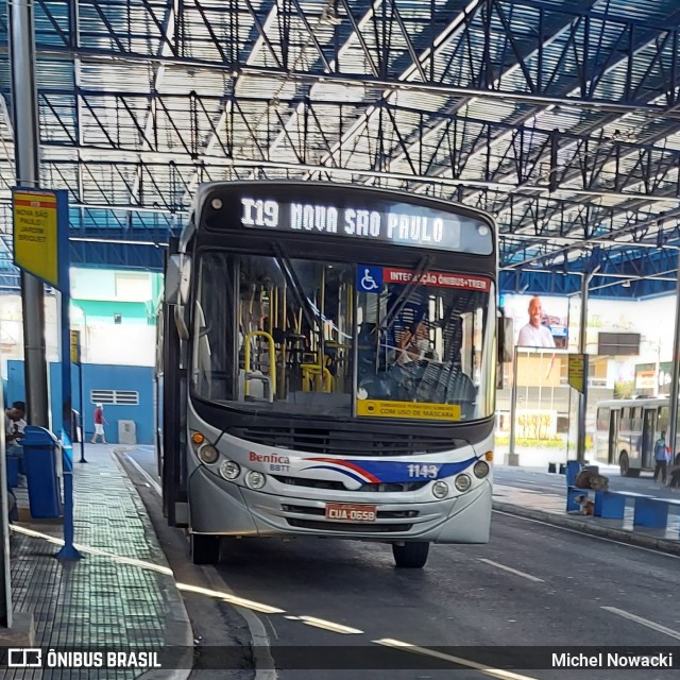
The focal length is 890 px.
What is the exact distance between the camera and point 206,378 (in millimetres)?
8414

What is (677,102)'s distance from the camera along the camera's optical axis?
64.2 feet

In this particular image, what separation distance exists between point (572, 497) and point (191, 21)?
13552 millimetres

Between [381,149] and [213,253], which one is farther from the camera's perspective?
[381,149]

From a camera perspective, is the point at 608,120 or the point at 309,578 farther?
the point at 608,120

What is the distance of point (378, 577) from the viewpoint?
9.70 metres

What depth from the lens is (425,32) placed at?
20797 mm

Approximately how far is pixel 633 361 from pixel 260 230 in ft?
173

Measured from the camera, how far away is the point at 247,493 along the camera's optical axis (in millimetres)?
8266

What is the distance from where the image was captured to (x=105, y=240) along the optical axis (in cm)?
4041

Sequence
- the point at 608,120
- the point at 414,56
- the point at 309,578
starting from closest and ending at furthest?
the point at 309,578 < the point at 414,56 < the point at 608,120

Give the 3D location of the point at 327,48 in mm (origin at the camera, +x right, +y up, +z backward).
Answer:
(-298, 7118, -21797)

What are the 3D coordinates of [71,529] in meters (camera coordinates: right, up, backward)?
(-2.73, -1.93, -9.10)

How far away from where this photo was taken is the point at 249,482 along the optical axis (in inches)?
326

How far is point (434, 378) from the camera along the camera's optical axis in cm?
870

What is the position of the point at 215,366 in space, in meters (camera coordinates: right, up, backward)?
(-1.18, -0.25, -8.42)

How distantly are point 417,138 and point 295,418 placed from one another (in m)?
21.4

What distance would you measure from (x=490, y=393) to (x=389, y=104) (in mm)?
16856

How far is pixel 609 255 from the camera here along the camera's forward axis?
4919 centimetres

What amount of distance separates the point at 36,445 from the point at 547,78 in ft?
56.8

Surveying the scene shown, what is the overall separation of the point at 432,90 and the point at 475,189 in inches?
593

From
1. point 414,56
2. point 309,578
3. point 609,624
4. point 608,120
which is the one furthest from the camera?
point 608,120
